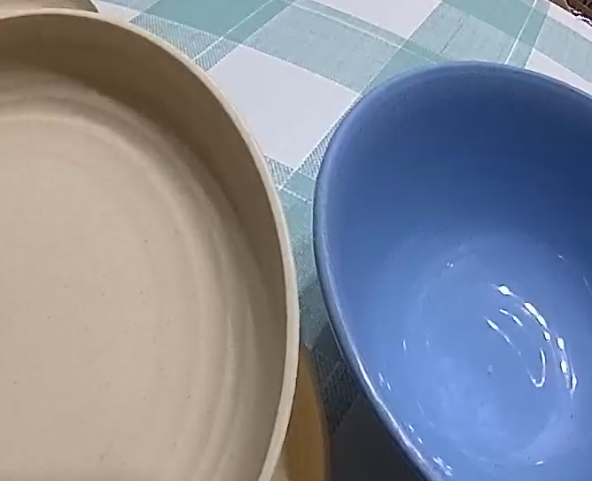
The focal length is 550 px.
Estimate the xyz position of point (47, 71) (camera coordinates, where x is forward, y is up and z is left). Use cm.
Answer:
(15.9, 5.9, 7.7)

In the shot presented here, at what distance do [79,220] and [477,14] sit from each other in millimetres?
345

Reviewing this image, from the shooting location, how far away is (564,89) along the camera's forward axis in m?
0.187

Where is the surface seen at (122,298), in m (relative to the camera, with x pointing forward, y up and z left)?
(0.141, -0.015, 0.047)

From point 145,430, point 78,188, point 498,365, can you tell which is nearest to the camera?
point 145,430

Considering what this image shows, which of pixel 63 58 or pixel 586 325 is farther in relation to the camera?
pixel 586 325

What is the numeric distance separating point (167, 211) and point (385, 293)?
8.3 centimetres

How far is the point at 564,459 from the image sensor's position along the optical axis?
0.175 meters

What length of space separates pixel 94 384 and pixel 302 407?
62 millimetres

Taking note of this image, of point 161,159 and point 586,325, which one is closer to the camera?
point 161,159

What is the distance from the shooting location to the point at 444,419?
0.614ft

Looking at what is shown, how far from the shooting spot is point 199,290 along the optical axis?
0.141 m

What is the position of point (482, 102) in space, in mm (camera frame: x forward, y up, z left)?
(188, 53, -68)

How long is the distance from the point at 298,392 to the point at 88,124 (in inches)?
4.16

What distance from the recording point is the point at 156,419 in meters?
0.129

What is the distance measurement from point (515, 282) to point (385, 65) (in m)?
0.160

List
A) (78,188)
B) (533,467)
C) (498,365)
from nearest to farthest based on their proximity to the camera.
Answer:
(78,188) < (533,467) < (498,365)

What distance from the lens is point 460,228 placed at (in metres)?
0.215

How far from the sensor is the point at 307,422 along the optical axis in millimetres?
153

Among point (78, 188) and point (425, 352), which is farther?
point (425, 352)

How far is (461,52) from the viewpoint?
0.338 m

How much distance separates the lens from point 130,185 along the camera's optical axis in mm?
152

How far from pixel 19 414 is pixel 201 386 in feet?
0.177
